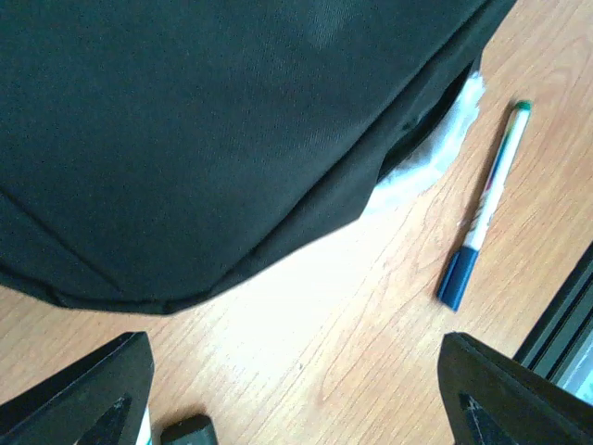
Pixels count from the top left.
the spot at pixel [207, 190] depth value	0.101 m.
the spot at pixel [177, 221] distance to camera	0.099 m.
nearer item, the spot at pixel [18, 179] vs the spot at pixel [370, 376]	The spot at pixel [18, 179].
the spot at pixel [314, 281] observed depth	0.192 m.
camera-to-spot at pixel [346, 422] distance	0.216 m.
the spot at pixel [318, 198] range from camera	0.116 m.
